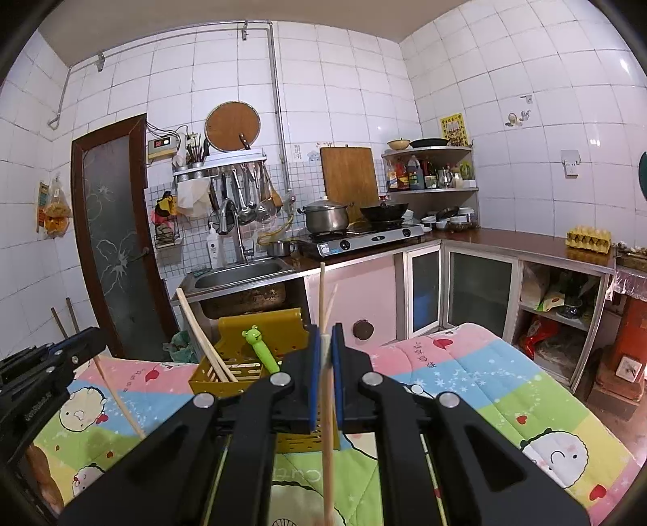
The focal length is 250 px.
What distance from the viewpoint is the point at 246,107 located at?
1.35 metres

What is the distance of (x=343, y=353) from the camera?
0.09 m

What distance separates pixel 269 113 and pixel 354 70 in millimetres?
886

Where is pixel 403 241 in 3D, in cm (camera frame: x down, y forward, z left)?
(-14.1, 141.9, -46.7)

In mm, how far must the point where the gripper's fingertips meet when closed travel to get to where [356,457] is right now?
214

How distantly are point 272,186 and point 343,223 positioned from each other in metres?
0.54

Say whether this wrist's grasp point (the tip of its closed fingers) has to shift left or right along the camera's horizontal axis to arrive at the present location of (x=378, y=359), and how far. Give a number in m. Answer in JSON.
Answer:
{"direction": "right", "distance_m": 0.092}

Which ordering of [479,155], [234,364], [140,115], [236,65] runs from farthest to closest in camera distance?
[479,155] → [236,65] → [140,115] → [234,364]

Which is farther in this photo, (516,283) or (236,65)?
(236,65)

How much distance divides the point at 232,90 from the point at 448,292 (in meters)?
1.98

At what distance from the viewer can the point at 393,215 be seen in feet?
4.77

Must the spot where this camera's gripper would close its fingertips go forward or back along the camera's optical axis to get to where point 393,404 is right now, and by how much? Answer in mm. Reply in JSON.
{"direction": "back", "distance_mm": 67}

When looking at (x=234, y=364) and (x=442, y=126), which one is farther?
(x=442, y=126)

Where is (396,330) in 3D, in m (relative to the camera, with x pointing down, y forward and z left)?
(0.414, 1.503, -0.454)

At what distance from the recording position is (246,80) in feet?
4.33

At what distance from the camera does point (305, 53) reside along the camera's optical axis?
4.688 ft

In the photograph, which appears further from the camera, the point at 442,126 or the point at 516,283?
the point at 442,126

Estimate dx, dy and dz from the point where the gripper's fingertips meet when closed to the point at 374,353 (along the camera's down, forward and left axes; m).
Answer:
(0.121, 0.292, -0.088)

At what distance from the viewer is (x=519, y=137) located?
3.732 feet

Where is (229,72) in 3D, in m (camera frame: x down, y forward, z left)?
(-1.352, 1.258, 0.665)

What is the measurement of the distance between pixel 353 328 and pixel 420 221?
1088 millimetres

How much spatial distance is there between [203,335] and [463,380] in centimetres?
36.5

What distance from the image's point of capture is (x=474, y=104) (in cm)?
136.4

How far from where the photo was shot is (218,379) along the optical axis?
0.27 metres

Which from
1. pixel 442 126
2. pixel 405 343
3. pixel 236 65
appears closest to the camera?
pixel 405 343

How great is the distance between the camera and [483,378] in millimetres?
288

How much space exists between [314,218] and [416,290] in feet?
2.43
